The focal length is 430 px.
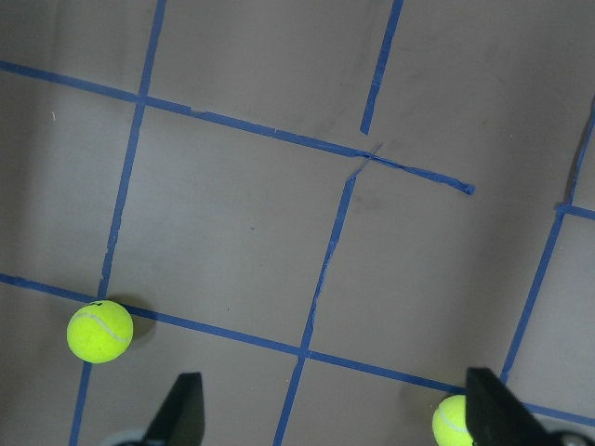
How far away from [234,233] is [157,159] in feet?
0.39

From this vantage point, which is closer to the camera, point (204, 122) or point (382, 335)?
point (204, 122)

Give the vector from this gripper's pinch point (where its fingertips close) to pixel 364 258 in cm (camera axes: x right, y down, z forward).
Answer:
(6.3, -1.8, 33.4)

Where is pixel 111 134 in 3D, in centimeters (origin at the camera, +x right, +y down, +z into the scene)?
(-20.8, -10.0, 47.8)

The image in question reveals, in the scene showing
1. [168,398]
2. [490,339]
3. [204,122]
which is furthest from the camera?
[490,339]

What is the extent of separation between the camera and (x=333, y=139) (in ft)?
1.56

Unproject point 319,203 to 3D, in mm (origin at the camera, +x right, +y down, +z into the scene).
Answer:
(23, -24, 486)

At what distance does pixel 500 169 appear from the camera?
478mm

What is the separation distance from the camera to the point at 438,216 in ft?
1.59

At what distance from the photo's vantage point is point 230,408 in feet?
1.71

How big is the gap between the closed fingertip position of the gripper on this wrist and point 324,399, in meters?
0.39

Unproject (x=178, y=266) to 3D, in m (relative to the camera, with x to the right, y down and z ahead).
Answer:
(-0.139, 0.048, 0.498)

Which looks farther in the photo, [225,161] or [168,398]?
[225,161]

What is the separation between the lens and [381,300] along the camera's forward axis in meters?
0.50

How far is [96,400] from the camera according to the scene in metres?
0.52

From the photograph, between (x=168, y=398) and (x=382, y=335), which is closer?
(x=168, y=398)

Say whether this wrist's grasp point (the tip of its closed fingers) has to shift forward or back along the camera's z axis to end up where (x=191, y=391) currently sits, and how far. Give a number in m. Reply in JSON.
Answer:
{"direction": "back", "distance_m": 0.029}

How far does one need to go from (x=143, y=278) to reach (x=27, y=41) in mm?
287

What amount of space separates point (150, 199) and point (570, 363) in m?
0.53

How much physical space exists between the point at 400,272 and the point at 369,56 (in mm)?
242

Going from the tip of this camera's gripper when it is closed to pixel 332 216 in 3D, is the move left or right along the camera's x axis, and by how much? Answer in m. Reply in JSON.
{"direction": "right", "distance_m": 0.026}

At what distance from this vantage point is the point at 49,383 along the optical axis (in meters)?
0.52

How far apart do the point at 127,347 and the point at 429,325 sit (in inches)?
14.07

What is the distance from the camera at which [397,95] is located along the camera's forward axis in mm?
468

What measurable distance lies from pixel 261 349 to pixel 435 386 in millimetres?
212

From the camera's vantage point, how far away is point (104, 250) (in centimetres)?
49.7

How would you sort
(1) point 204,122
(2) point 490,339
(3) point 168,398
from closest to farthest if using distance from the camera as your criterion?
(3) point 168,398 → (1) point 204,122 → (2) point 490,339
